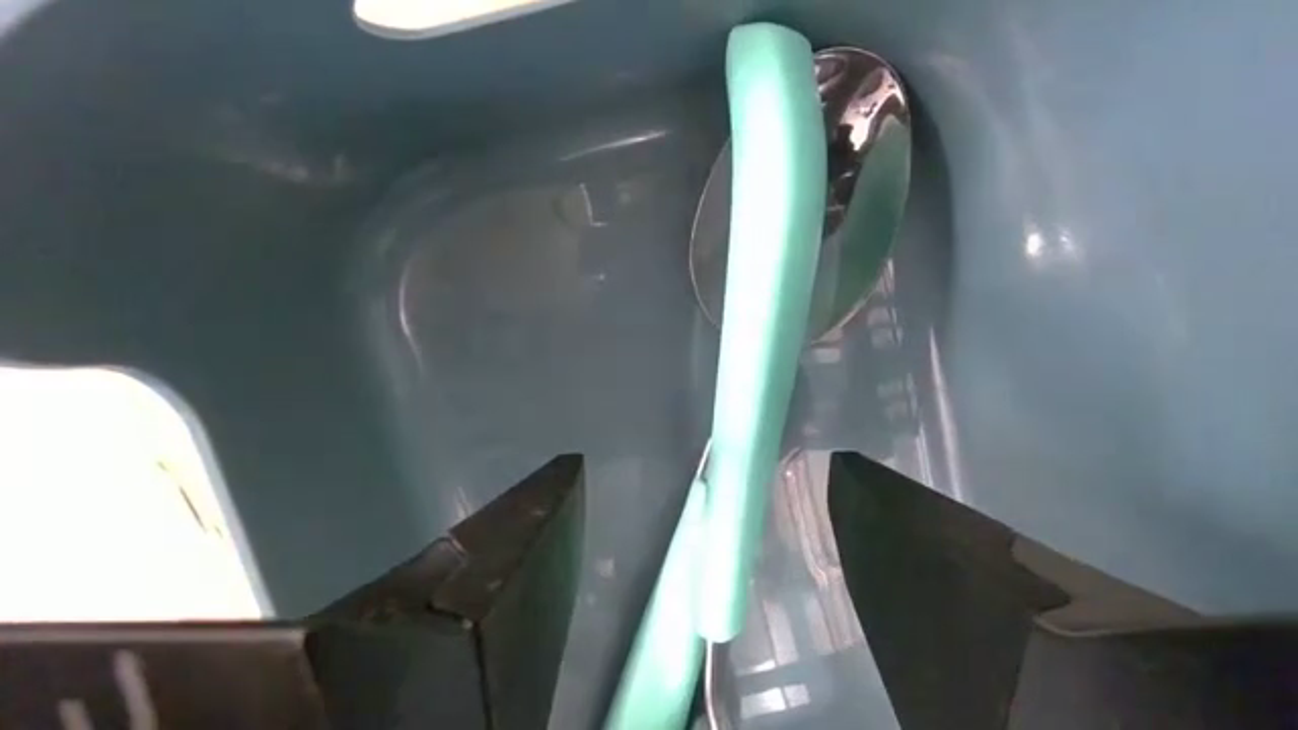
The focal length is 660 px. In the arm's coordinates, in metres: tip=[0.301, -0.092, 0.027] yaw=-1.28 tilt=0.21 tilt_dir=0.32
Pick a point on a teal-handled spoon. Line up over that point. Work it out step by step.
Teal-handled spoon: at (761, 347)
Spot straight below the gripper: (713, 480)
Error right in the image ~ 0.008 m
Error up in the image ~ 0.023 m
Image right, in the arm's axes = (cos(yaw), sin(yaw)) = (cos(-1.28), sin(-1.28)) = (0.287, -0.958)
Image up, in the arm's axes = (-sin(yaw), cos(yaw)) = (0.958, 0.287)
Move = error right * image right + error up * image up = 0.008 * (0.287, -0.958) + 0.023 * (0.958, 0.287) = (0.024, -0.001) m
Target = tip + move = (0.301, -0.092) + (0.024, -0.001) = (0.325, -0.093) m
Length of the move = sqrt(0.024**2 + (-0.001)**2) = 0.024 m
Lined up to begin with (within 0.02 m)? 0.024 >= 0.02, so no
